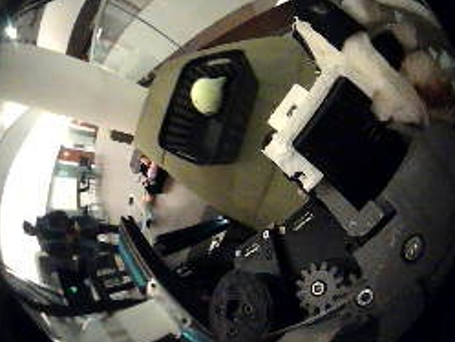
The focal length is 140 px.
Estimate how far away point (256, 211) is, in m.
0.420
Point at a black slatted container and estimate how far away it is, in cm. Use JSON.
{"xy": [203, 139], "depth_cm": 57.2}
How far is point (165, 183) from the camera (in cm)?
148.6
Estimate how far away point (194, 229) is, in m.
0.411
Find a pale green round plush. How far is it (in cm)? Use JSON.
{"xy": [207, 92], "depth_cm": 45.7}
